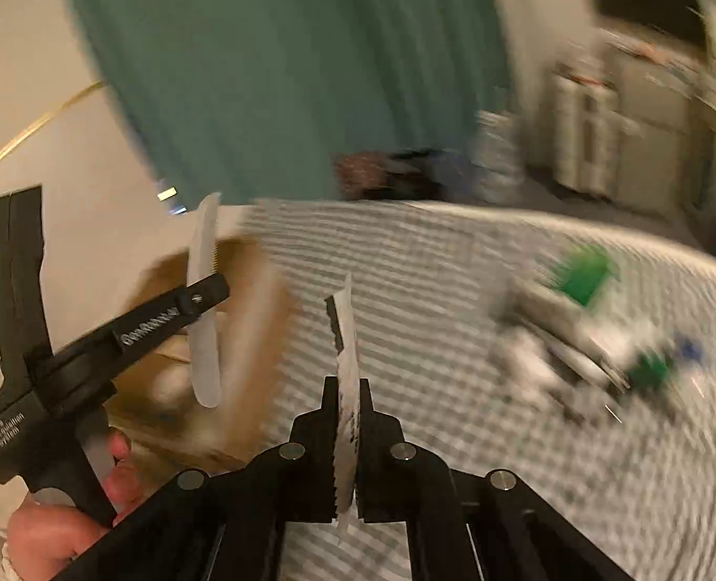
What's the z-distance of the spot at pixel x=478, y=313 from the camera? Give it in centimeters. Answer in a sentence.
The spot at pixel x=478, y=313 sits about 38.8 centimeters away.
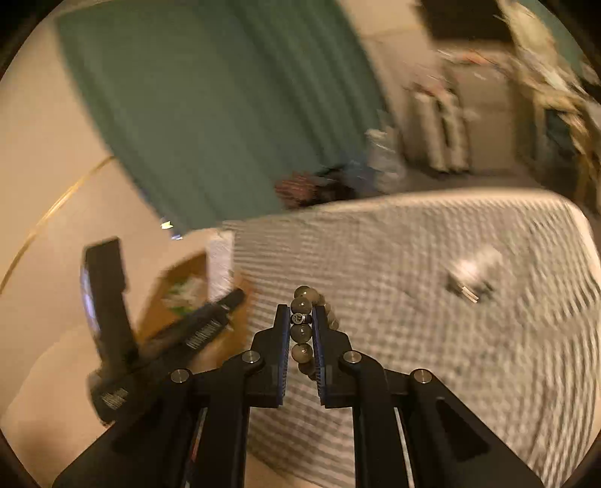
What's the z-distance of the spot at pixel x=284, y=208 from the camera? Give it in centimeters. Answer in a sentence.
The spot at pixel x=284, y=208 sits about 176.7 centimeters away.
